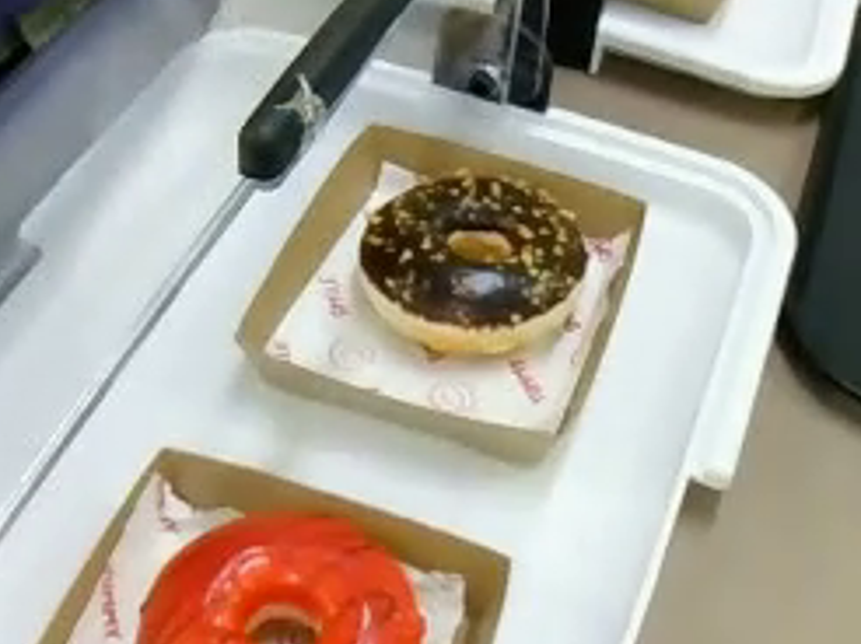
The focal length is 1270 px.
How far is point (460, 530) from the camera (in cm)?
46.0
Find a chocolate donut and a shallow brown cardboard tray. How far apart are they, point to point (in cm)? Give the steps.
Chocolate donut: pixel (474, 264), depth ~ 49.4 cm
Shallow brown cardboard tray: pixel (607, 211), depth ~ 54.2 cm
Offset across the image ~ 6.9 cm
Depth offset = 54.2 - 49.4 = 4.8 cm
Distance = sqrt(offset across the image**2 + depth offset**2) = sqrt(6.9**2 + 4.8**2) = 8.4 cm
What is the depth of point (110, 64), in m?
0.346
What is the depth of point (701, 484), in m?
0.484
